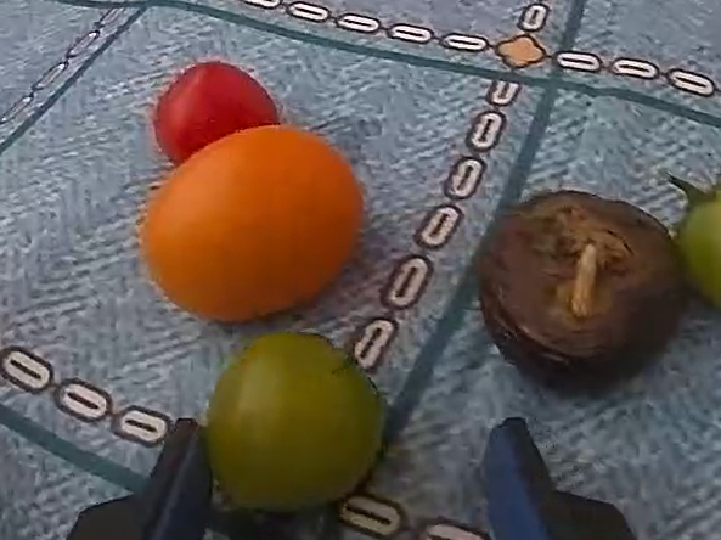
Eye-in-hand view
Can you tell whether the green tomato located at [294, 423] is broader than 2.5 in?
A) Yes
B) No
B)

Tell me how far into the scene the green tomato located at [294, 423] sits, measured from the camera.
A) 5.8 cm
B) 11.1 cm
B)

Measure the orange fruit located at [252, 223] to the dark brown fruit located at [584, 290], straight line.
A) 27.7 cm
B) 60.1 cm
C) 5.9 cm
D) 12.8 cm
C)

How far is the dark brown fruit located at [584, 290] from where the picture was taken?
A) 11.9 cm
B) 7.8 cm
A)

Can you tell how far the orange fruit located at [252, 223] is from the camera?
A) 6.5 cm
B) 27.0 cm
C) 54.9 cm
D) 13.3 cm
D)

